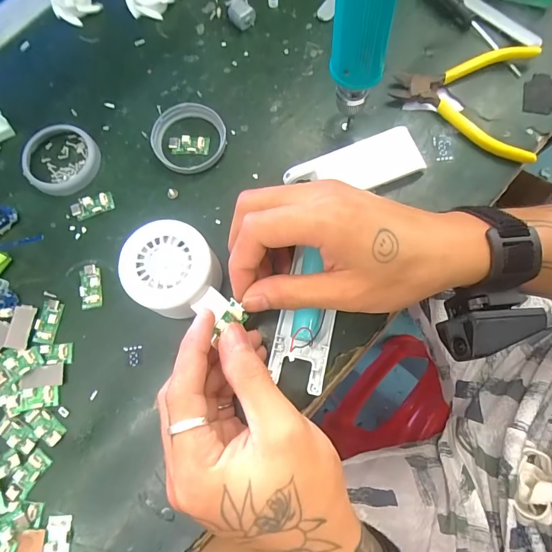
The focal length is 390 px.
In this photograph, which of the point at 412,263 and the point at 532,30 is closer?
the point at 412,263

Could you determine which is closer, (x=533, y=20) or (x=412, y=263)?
(x=412, y=263)

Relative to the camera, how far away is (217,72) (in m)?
0.34

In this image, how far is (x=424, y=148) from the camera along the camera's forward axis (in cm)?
30.9

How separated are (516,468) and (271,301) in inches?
11.71

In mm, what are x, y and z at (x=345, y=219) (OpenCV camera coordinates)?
(37, -30, 210)

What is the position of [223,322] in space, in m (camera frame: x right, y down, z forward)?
(-0.032, 0.028, 0.233)

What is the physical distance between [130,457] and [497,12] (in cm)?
46.5

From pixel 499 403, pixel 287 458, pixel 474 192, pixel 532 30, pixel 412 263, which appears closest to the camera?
pixel 287 458

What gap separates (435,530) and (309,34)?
1.501 ft

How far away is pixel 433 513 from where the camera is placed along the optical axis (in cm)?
35.8

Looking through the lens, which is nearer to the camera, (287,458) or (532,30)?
(287,458)

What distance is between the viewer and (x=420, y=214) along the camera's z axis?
0.778 ft

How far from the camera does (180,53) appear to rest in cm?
34.3

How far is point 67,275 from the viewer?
29.6 cm

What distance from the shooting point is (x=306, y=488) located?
0.20 meters

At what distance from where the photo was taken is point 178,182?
12.37 inches

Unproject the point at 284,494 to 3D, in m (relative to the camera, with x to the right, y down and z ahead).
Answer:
(0.004, 0.107, 0.191)

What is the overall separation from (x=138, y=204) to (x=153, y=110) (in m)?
0.08

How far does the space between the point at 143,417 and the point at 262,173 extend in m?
0.20

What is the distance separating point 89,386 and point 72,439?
0.04 meters

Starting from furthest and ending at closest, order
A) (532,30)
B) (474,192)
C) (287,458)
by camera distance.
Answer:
(532,30) > (474,192) > (287,458)

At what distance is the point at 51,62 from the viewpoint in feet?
1.12
